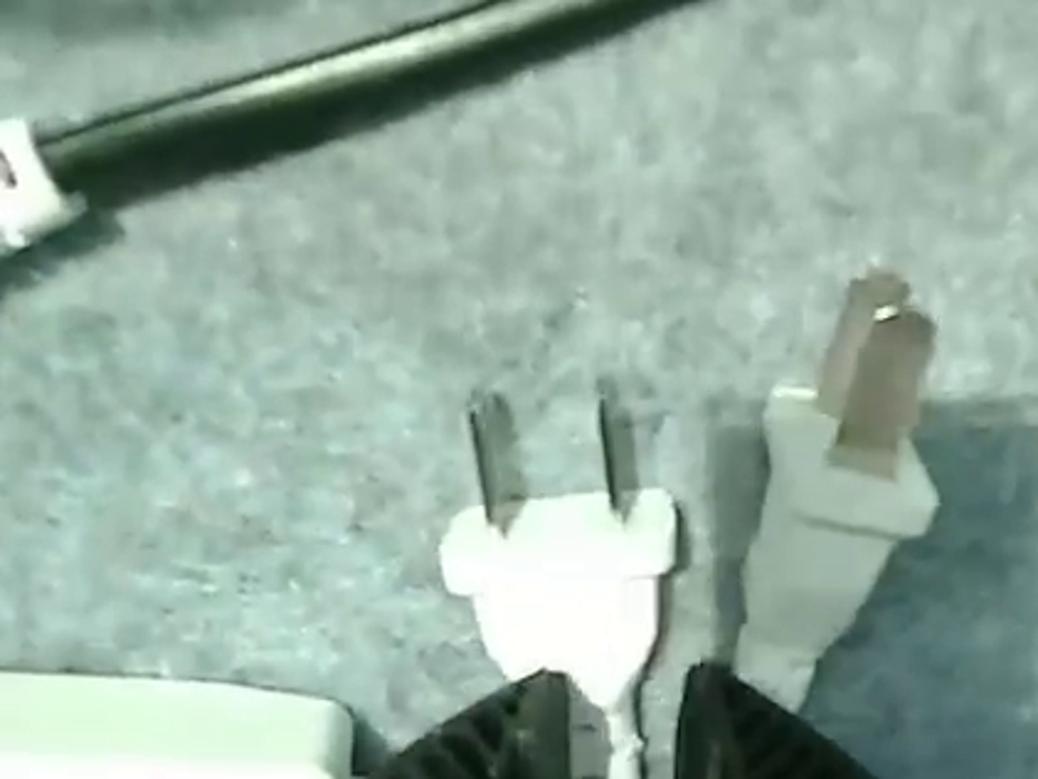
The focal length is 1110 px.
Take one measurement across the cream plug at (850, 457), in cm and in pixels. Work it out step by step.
Real span ≈ 4.4 cm
Edges: (825, 653), (876, 269)
Apparent span = √((876 - 825)² + (653 - 269)²) = 387 px
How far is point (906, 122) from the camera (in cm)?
11.2
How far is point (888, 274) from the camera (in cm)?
11.7
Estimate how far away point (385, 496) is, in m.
0.12
